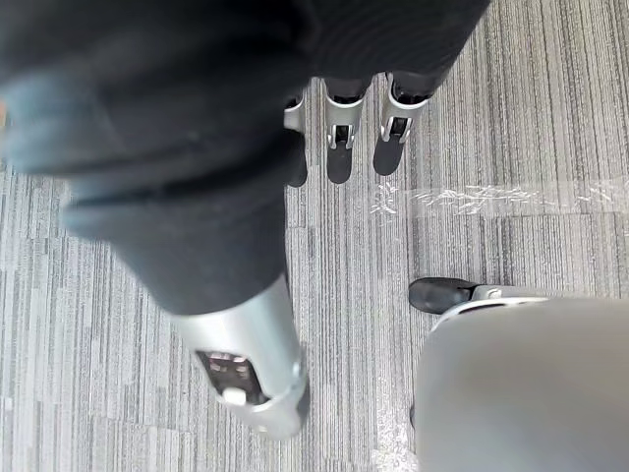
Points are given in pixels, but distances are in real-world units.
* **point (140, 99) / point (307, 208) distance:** 0.60 metres
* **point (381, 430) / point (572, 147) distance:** 0.60 metres
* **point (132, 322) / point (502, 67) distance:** 0.97 metres
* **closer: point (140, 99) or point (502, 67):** Point (140, 99)
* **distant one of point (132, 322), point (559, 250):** Point (132, 322)
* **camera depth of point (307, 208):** 0.63 metres
